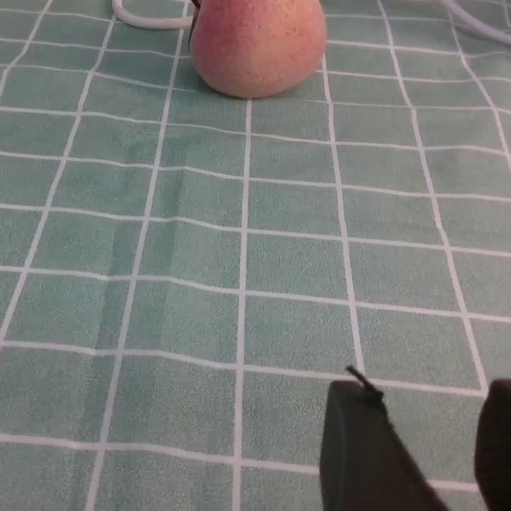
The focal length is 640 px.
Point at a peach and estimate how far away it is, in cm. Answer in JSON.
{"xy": [258, 45], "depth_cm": 33.0}
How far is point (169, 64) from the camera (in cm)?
38.3
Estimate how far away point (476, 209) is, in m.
0.321
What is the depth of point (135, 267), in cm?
26.5
